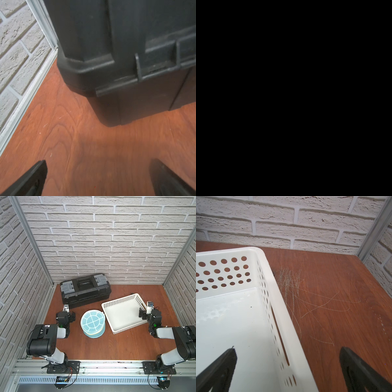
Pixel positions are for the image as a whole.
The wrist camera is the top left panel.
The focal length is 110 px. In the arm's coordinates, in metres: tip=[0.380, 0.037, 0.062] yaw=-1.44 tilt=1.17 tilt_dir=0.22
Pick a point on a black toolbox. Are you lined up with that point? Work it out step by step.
Black toolbox: at (131, 50)
Going straight down, the gripper lands at: (109, 174)
Offset right in the image ≈ 0.036 m
Offset up in the image ≈ 0.048 m
Image right, in the arm's axes = (cos(yaw), sin(yaw)) = (cos(-1.44), sin(-1.44)) = (0.130, -0.991)
Image up, in the arm's axes = (-sin(yaw), cos(yaw)) = (0.991, 0.130)
Move = offset right * image right + offset up * image up = 0.036 * (0.130, -0.991) + 0.048 * (0.991, 0.130) = (0.052, -0.029) m
Target = tip + move = (0.380, 0.037) + (0.052, -0.029) = (0.432, 0.008) m
Length of the move = sqrt(0.052^2 + (-0.029)^2) = 0.060 m
Lined up (within 0.02 m)? 0.060 >= 0.02, so no
